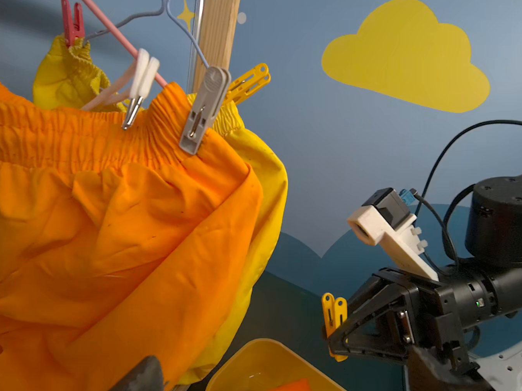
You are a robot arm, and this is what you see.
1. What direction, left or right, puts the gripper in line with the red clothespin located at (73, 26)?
Left, I think.
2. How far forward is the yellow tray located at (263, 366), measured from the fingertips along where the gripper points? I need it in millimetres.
Roughly 222 millimetres ahead of the tips.
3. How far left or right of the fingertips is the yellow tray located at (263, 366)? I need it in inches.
About 1.3 inches left.
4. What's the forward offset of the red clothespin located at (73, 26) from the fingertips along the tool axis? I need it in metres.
Estimated 0.309 metres.
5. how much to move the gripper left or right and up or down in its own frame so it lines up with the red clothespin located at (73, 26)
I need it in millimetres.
Move the gripper 252 millimetres left and 132 millimetres up.
